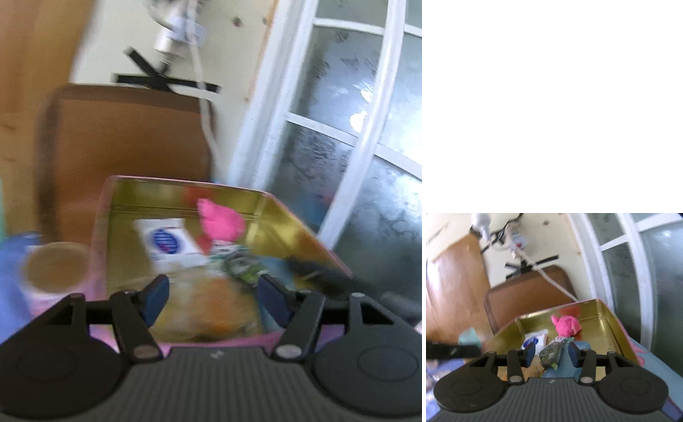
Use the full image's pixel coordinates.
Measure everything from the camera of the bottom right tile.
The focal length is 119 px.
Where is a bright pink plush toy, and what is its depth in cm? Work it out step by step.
Location: (566, 326)
Opposite edges: (554, 326), (581, 326)
Size in pixels = 581 - 554 = 27 px
Actual size ≈ 7.6 cm
Distance = focal length × actual size / size in pixels = 119 × 7.6 / 27 = 33.5 cm
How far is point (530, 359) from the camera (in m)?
0.096
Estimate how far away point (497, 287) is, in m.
0.455
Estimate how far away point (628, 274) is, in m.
0.303
